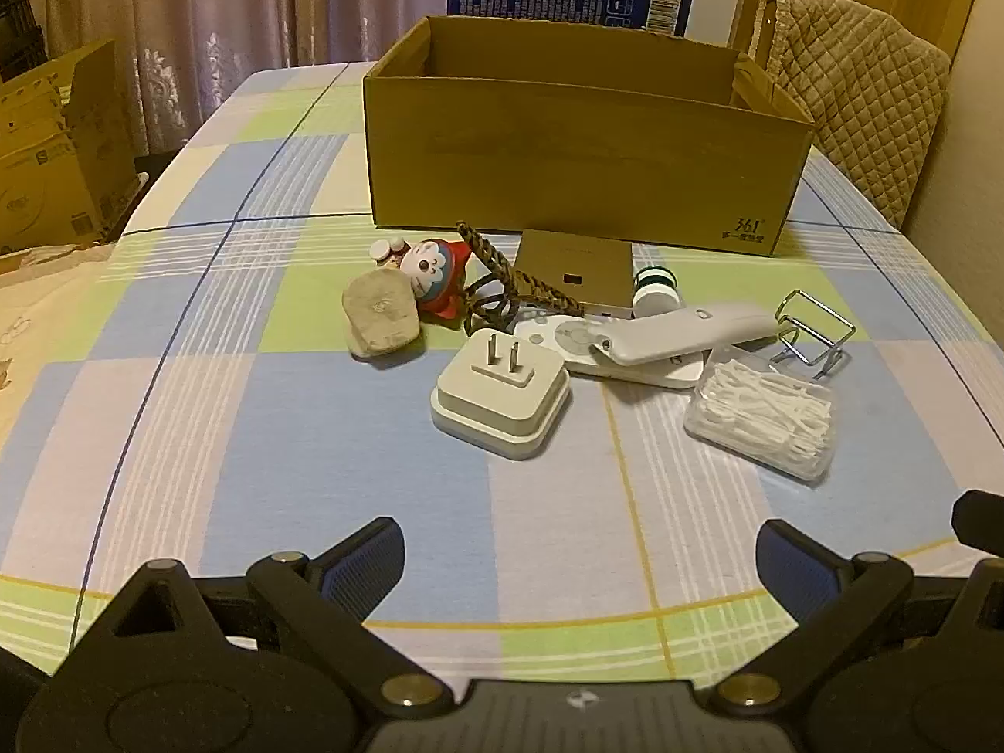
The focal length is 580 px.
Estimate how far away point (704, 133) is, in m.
0.385
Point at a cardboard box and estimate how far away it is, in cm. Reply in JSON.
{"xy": [516, 126], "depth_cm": 37.7}
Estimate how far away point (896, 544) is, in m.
0.286
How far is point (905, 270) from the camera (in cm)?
50.4
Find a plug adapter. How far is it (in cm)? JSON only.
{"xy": [503, 391], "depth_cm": 29.5}
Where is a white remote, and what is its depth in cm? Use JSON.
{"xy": [696, 327], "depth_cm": 34.9}
